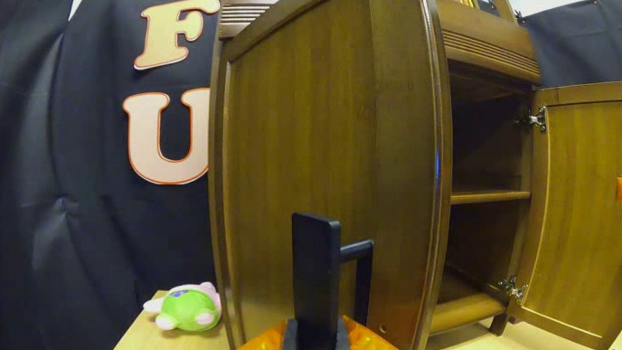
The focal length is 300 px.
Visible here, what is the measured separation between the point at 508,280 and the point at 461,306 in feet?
0.40

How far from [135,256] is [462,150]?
3.380 ft

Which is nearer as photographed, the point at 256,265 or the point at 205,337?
the point at 256,265

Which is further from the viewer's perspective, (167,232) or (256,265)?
(167,232)

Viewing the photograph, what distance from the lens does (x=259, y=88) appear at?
0.26m

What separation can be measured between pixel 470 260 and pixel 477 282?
0.07 m

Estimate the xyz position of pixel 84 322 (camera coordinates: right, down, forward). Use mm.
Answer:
(-703, 501, 570)

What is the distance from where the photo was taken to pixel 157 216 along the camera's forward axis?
785mm

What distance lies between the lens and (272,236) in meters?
0.25

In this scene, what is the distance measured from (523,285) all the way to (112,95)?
1208mm

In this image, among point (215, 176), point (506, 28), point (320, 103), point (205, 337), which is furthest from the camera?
point (205, 337)

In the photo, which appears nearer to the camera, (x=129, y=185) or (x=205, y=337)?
(x=205, y=337)

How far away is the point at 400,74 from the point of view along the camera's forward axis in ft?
0.42

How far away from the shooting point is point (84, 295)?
2.010ft

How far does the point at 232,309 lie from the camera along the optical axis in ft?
1.13

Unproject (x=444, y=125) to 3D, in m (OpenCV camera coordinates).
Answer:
(0.056, -0.024, 0.112)

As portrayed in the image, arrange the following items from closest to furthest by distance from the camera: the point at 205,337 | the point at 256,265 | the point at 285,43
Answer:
the point at 285,43 < the point at 256,265 < the point at 205,337

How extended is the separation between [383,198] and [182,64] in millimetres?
840

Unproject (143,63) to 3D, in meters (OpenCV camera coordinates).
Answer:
(-0.519, -0.401, 0.731)

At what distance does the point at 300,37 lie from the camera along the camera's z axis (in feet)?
0.67

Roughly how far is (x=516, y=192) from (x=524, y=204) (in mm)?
55

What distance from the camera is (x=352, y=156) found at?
162 millimetres

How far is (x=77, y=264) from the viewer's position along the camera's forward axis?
2.041ft
